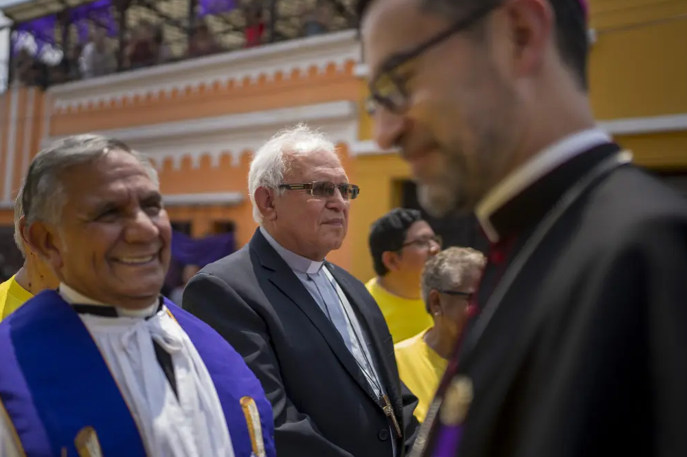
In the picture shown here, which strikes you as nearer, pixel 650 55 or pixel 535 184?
pixel 535 184

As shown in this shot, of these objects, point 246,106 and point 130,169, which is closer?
point 130,169

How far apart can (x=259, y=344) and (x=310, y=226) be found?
0.57 meters

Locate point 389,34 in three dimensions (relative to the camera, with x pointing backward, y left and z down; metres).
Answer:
(-1.04, -0.07, -0.30)

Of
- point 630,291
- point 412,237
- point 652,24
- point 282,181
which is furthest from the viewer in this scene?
point 652,24

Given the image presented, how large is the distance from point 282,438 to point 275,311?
439 millimetres

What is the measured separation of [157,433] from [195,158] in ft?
32.3

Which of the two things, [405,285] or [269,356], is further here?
[405,285]

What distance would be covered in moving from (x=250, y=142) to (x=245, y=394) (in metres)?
8.78

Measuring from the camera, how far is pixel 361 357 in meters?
2.58

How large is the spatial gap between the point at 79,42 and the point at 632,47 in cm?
1071

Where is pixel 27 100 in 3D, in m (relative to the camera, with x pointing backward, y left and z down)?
(-14.10, 6.68, -2.71)

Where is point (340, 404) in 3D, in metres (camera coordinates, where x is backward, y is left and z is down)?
(-2.31, 0.01, 0.60)

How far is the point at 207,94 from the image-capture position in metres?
11.0

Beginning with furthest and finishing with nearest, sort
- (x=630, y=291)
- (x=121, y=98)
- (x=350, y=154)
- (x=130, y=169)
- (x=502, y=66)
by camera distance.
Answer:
(x=121, y=98) → (x=350, y=154) → (x=130, y=169) → (x=502, y=66) → (x=630, y=291)

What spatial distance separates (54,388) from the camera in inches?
61.8

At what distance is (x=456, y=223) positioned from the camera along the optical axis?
323 inches

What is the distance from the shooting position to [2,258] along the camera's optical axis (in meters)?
13.1

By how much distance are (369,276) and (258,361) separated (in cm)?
655

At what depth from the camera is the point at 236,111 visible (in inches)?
414

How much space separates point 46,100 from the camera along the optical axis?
1373 centimetres

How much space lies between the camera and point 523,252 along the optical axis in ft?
3.23

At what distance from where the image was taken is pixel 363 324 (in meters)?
2.71
